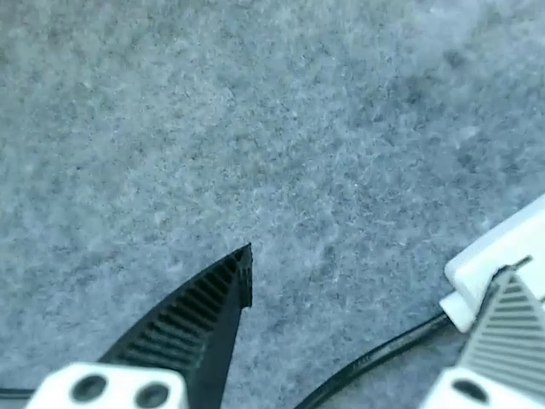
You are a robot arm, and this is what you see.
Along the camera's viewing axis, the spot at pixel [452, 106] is 0.127 m out.
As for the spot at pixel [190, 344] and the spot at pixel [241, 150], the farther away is the spot at pixel [241, 150].
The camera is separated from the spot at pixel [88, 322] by 0.152 m.
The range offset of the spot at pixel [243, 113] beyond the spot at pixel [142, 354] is 0.057 m.
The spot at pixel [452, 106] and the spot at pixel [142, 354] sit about 0.117 m from each other.
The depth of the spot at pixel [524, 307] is 0.091 m.
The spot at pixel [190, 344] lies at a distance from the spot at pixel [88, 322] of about 0.087 m.
